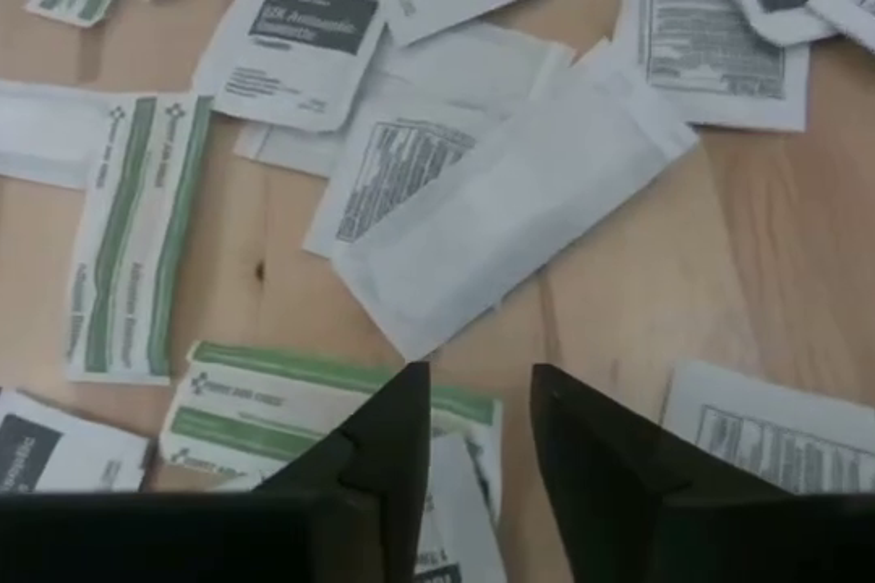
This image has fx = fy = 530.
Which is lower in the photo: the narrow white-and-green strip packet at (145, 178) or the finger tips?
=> The finger tips are lower in the photo.
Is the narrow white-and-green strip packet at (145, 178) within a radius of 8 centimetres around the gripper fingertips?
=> No.
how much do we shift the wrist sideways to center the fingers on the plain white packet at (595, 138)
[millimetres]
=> Roughly 27 millimetres right for the plain white packet at (595, 138).
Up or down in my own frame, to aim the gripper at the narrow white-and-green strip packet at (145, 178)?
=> For pointing at the narrow white-and-green strip packet at (145, 178), the required vertical shift in the tool frame is up.
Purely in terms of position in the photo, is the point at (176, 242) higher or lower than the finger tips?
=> In the photo, the point at (176, 242) appears higher than the finger tips.
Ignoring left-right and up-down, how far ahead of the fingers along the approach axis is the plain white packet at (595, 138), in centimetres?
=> 4 centimetres or so.
